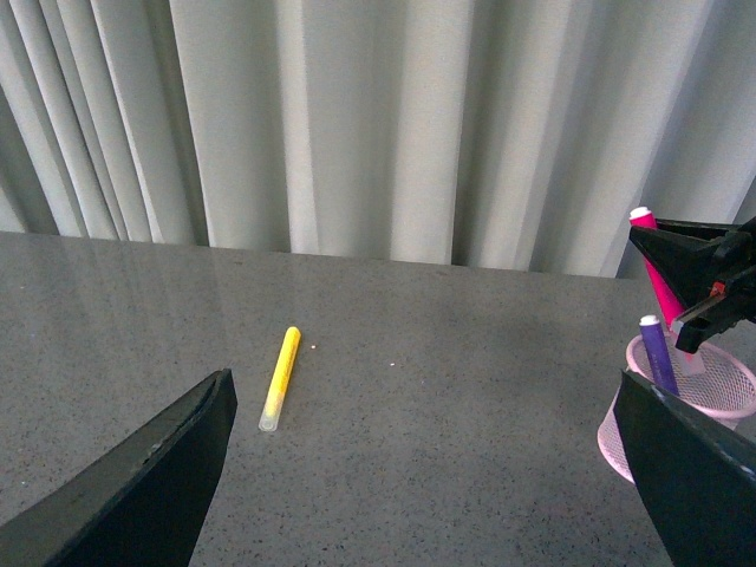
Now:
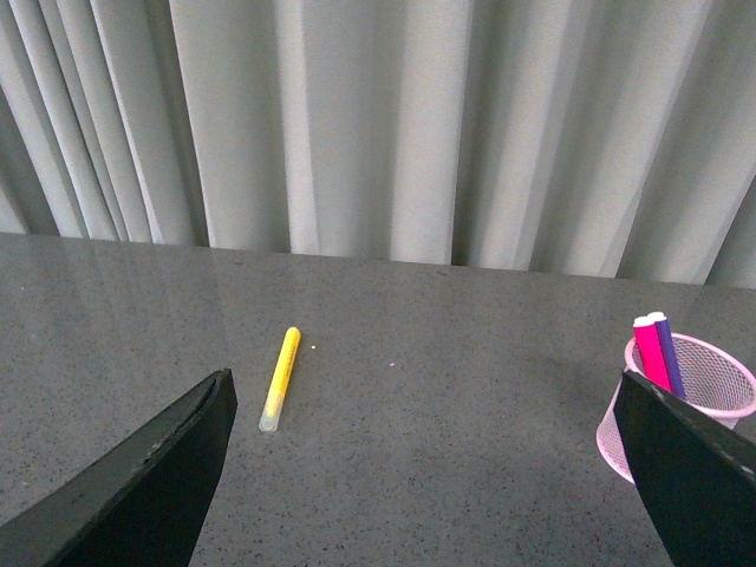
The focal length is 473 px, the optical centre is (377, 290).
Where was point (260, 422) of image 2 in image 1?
[260, 422]
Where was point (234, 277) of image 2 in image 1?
[234, 276]
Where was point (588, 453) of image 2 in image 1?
[589, 453]
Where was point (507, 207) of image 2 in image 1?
[507, 207]
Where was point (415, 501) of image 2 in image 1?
[415, 501]
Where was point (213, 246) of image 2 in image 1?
[212, 245]
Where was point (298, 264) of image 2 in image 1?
[298, 263]
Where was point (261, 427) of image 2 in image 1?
[261, 426]
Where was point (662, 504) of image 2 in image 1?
on the gripper
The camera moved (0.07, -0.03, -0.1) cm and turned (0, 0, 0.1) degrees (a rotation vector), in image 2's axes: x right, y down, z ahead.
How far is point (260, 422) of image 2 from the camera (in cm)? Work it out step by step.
Same point in image 1: (260, 422)
Lens distortion: small
Without the rotation = (260, 422) rotated by (0, 0, -0.1) degrees = (260, 422)
Shift in x = 260 - 260 = 0 px, too small to triangulate
Estimated depth ~ 41.5 cm
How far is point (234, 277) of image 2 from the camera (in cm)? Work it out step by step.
Same point in image 1: (234, 276)
Lens distortion: small
Without the rotation = (234, 276) rotated by (0, 0, -0.1) degrees = (234, 276)
Shift in y = 276 - 277 = -1 px, too small to triangulate
Estimated depth ~ 63.1 cm
